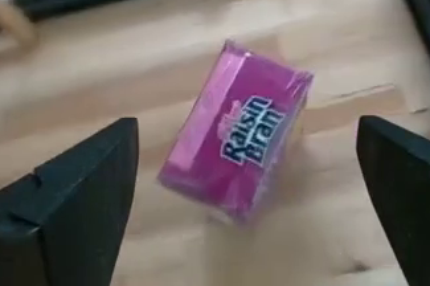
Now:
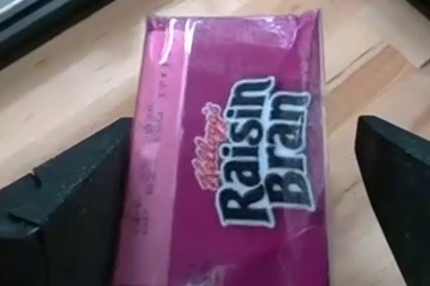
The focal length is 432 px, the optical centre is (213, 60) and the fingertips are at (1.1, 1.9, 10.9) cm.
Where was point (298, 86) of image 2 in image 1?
[281, 109]
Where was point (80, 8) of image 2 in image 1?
out of view
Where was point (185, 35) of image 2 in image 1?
[240, 60]
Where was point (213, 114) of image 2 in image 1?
[237, 106]
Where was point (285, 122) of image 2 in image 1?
[266, 124]
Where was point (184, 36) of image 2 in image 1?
[239, 61]
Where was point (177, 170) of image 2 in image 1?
[211, 125]
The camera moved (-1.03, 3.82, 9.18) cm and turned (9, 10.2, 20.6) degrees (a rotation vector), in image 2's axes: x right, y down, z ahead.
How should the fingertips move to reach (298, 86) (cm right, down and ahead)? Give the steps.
In image 1: (281, 109)
Lens distortion: small
Without the rotation = (281, 109) rotated by (-9, -10.2, -20.6) degrees = (231, 163)
Shift in y = 163 - 86 = 77 px
Pixels from centre = 163 - 60 = 103 px
Depth = (focal length * move down - pixels from centre * move ahead) / shift = (432 * 3.82 - 103 * 9.18) / 77 = (1650.24 - 945.54) / 77 = 704.7 / 77 = 9.2 cm
Right of the camera = (x - centre x) * depth / focal length = (298 - 213) * 9.2 / 432 = 1.8 cm
Down from the camera = (y - centre y) * depth / focal length = (86 - 60) * 9.2 / 432 = 0.6 cm
From the fingertips = (right, down, depth) - fingertips = (1.8, 0.6, 9.2) - (1.1, 1.9, 10.9) = (0.7, -1.3, -1.7) cm
Would closing now pinch that exact spot? no
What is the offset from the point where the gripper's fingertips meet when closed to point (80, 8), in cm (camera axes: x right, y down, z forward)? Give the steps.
In image 1: out of view, so can't triangulate
Estimated depth ~ 26.1 cm
Right of the camera = (x - centre x) * depth / focal length = (80 - 213) * 26.1 / 432 = -8.0 cm
Down from the camera = (y - centre y) * depth / focal length = (8 - 60) * 26.1 / 432 = -3.1 cm
From the fingertips = (right, down, depth) - fingertips = (-8.0, -3.1, 26.1) - (1.1, 1.9, 10.9) = (-9.1, -5.0, 15.2) cm
Would closing now pinch that exact spot? no
